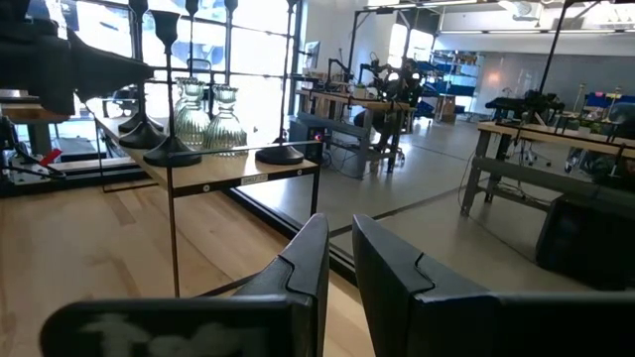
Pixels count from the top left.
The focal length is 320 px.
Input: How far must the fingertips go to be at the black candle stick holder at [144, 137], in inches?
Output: 16.7 inches.
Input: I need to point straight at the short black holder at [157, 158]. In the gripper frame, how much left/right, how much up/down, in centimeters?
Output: Left 20.0 centimeters, then down 5.8 centimeters.
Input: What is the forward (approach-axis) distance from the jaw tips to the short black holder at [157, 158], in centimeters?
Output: 27.0 centimeters.
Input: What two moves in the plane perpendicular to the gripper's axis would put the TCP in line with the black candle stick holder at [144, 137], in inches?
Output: Left 9.8 inches, then down 2.0 inches.
